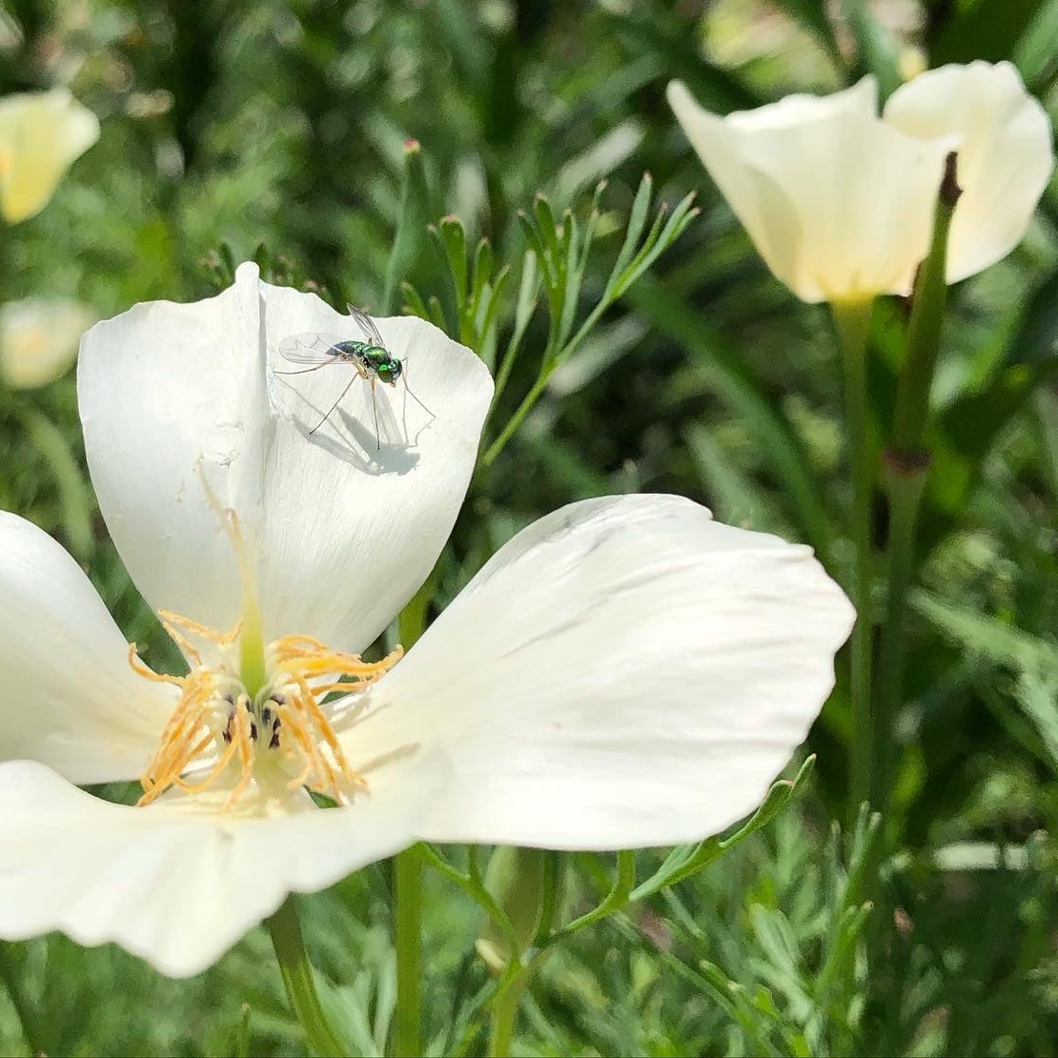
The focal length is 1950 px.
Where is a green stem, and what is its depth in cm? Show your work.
Position in the image: (910, 478)
Edge pixels: (877, 807), (954, 153)
Size in pixels = sqrt((954 - 877)**2 + (807 - 153)**2) = 659 px
True size ~ 4.9 cm
Depth = focal length * true size / size in pixels = 1950 * 4.9 / 659 = 14.5 cm
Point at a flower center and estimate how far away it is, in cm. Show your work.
Position in the image: (253, 701)
Edge pixels: (206, 484), (263, 773)
Size in pixels = sqrt((263 - 206)**2 + (773 - 484)**2) = 295 px
True size ~ 1.8 cm
Depth = focal length * true size / size in pixels = 1950 * 1.8 / 295 = 11.9 cm
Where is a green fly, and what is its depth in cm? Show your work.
Position in the image: (359, 362)
Edge pixels: (296, 334), (434, 416)
Size in pixels = sqrt((434 - 296)**2 + (416 - 334)**2) = 161 px
True size ~ 1.0 cm
Depth = focal length * true size / size in pixels = 1950 * 1.0 / 161 = 12.1 cm
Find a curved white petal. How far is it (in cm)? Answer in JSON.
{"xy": [136, 859], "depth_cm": 9.7}
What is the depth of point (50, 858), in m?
0.096
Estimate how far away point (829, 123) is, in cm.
13.3
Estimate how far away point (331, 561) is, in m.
0.123
